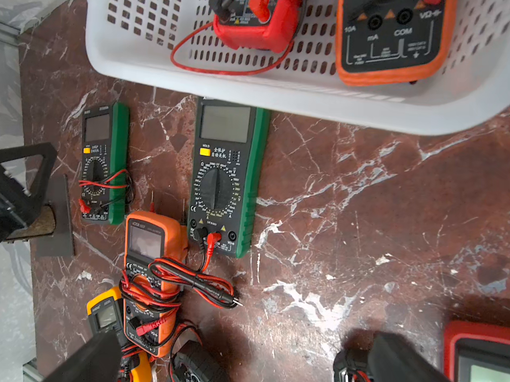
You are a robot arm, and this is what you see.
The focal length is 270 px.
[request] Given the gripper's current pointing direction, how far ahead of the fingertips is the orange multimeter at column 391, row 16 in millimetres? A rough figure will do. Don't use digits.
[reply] one hundred sixty-five millimetres
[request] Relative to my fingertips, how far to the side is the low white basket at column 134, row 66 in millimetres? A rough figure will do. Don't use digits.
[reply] left by one hundred millimetres
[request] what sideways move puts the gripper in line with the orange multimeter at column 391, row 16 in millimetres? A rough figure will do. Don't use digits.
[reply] right by one hundred six millimetres
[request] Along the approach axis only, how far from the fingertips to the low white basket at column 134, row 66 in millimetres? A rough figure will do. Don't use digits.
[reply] two hundred three millimetres
